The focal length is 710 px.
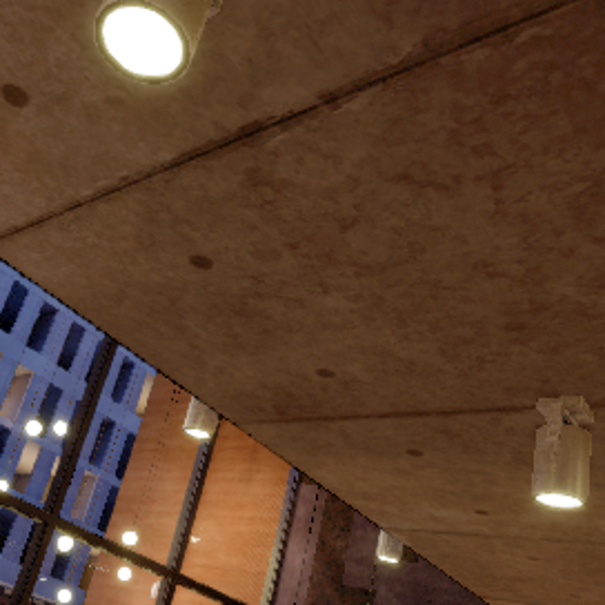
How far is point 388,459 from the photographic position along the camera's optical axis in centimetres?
337

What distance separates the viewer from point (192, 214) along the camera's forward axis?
80.5 inches

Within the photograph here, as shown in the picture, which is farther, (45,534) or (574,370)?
(45,534)

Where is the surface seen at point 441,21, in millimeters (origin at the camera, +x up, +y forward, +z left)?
(500, 1434, -232)

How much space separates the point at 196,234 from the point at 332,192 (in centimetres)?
46

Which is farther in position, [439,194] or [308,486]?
[308,486]

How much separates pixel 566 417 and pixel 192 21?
1.94 m

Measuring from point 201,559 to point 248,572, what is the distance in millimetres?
974

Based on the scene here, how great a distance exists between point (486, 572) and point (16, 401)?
108ft

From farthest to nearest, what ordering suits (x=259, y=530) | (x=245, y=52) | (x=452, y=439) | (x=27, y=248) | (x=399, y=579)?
(x=259, y=530), (x=399, y=579), (x=452, y=439), (x=27, y=248), (x=245, y=52)

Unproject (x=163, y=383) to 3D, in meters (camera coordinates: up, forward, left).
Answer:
(-1.61, 13.62, 2.77)

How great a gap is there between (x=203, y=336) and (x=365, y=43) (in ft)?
4.68

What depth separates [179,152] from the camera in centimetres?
184

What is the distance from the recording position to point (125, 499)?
12401 millimetres

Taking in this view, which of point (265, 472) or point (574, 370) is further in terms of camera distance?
point (265, 472)

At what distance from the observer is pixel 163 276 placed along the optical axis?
7.75ft

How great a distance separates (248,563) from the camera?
10.2 meters

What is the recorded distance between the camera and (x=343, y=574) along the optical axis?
369 inches

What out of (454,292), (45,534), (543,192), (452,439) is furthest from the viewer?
(45,534)

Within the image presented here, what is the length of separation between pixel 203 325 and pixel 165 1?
5.34 ft

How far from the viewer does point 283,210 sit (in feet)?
6.44

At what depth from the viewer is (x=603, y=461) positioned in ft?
9.59

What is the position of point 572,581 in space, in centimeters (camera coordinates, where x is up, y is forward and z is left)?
(-168, 445, -155)
